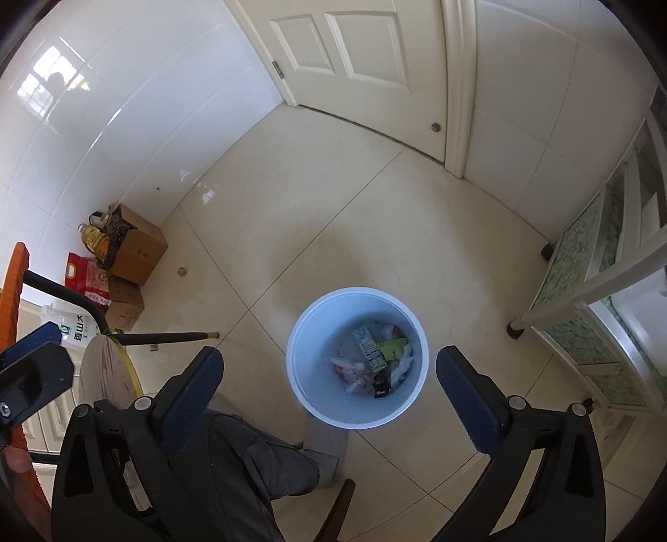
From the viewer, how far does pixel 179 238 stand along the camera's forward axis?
1.019 metres

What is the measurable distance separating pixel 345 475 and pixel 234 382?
44.9cm

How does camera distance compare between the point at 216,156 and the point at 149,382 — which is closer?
the point at 149,382

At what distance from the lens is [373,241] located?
0.750 metres

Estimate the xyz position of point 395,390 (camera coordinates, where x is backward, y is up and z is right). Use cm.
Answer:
(-51.9, -25.7, 15.4)

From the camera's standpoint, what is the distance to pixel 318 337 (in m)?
0.517

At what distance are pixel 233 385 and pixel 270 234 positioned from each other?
0.524 meters

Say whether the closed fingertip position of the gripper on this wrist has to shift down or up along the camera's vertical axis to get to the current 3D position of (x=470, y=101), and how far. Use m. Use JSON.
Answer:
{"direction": "up", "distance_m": 0.444}

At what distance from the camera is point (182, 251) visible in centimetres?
98.4

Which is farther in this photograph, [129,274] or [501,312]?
[129,274]

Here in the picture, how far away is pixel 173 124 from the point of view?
81.8 cm

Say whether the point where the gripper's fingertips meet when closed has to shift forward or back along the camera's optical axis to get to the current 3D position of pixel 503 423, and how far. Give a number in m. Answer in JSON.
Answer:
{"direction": "back", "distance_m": 0.074}

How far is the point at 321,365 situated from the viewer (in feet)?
1.779

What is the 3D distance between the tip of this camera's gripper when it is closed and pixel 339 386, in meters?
0.479

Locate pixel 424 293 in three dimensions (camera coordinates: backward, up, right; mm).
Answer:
(-662, -49, 267)

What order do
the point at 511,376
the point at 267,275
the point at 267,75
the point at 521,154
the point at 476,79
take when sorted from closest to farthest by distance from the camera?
the point at 476,79, the point at 521,154, the point at 511,376, the point at 267,275, the point at 267,75

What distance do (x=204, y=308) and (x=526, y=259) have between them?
1082 mm

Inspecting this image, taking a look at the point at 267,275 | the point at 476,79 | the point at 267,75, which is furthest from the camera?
the point at 267,75

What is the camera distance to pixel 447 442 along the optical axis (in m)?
0.511

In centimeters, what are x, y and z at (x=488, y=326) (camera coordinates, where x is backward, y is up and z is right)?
(-58.2, -13.8, 43.5)

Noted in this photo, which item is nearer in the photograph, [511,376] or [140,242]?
[511,376]

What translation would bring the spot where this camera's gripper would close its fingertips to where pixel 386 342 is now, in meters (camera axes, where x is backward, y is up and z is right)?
(-0.436, -0.119, 0.136)

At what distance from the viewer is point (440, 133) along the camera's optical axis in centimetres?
62.1

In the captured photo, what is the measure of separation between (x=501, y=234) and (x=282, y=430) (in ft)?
2.858

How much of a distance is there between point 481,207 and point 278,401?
2.794 ft

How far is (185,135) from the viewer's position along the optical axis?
0.896 meters

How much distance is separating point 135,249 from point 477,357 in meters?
1.305
